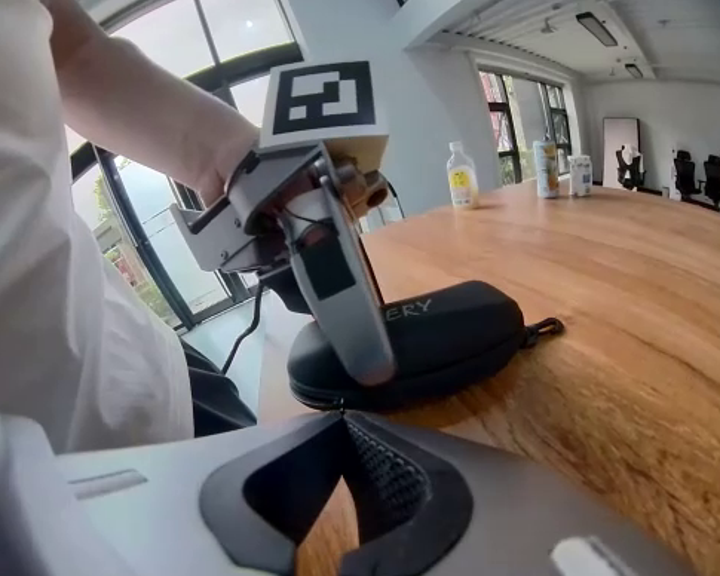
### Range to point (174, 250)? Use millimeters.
2189 millimeters

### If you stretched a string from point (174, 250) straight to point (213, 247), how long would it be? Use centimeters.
297.9 centimeters

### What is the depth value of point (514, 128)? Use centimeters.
294.6 centimeters

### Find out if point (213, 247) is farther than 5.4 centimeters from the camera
yes

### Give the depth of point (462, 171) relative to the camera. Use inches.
19.8 inches

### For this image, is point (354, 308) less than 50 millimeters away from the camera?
no

